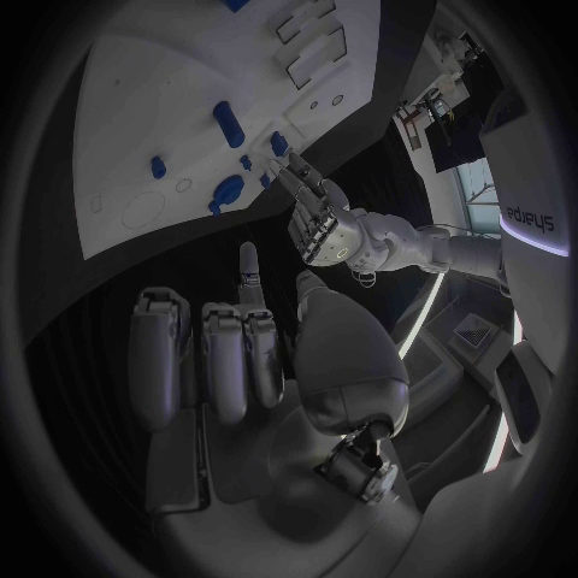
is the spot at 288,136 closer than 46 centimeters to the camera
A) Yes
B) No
A) Yes
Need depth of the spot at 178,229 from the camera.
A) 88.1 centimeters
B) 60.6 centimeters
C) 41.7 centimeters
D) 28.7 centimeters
D) 28.7 centimeters
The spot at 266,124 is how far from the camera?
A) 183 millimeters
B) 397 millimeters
A) 183 millimeters
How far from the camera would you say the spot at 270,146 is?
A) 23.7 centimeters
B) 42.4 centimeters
A) 23.7 centimeters
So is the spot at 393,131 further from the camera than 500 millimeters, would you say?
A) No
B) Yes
B) Yes
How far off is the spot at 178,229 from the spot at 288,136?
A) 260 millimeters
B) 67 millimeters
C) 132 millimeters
A) 260 millimeters
